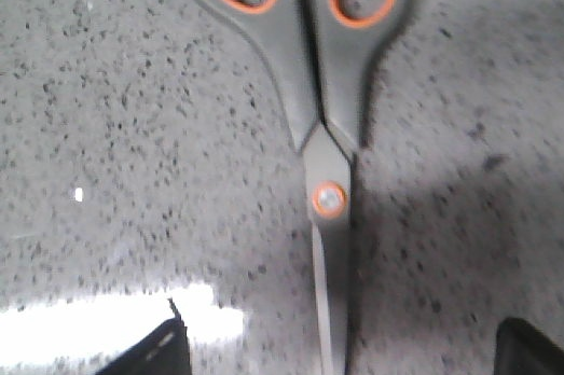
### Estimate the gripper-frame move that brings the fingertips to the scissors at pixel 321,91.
Left 0.8 cm, up 4.7 cm and forward 7.9 cm

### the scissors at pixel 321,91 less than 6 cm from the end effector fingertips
No

